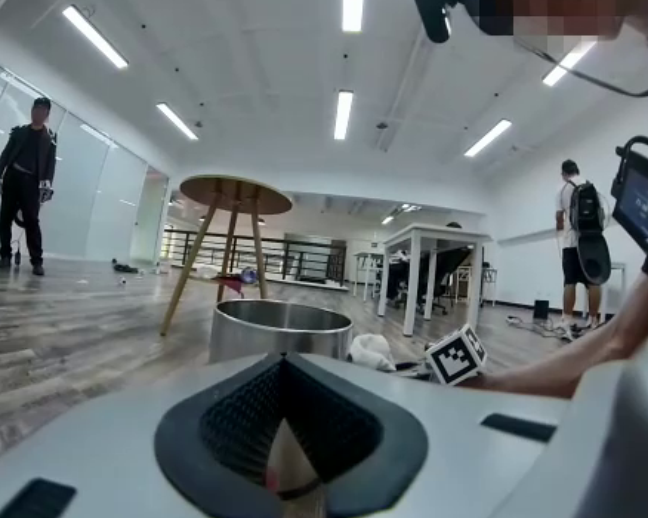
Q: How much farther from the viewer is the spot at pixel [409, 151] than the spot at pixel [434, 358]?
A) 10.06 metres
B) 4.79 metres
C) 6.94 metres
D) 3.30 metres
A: B)
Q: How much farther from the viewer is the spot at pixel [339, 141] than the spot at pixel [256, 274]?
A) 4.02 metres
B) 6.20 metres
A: A)
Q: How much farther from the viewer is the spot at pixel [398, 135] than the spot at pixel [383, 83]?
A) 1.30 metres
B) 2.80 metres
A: A)
